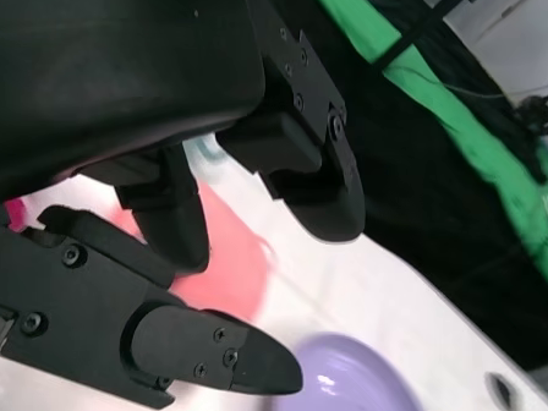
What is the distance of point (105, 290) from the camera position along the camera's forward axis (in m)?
0.10

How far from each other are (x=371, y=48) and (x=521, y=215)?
0.41m

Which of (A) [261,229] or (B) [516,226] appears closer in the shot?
(A) [261,229]

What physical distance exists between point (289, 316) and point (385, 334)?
0.495 ft

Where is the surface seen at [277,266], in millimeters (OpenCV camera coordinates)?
(3, 61, 481)

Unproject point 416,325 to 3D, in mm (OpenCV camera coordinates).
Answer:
(178, 151, 598)

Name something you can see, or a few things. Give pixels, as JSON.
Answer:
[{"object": "doll", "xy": [224, 264]}]

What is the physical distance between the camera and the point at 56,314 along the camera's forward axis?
8.6cm

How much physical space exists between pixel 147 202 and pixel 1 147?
67mm

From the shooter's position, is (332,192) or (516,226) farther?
(516,226)

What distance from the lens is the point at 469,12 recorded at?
1.79 meters

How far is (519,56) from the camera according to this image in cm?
176.8

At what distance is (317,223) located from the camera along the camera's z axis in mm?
149

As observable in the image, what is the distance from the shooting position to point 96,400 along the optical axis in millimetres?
284

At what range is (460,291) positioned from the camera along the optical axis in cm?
97.7

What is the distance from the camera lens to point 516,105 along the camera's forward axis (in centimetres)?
128.7

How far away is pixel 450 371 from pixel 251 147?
563 mm
